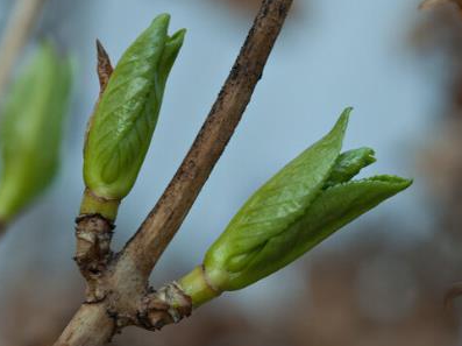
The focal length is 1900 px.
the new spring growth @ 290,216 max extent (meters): 0.03
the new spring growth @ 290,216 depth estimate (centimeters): 22
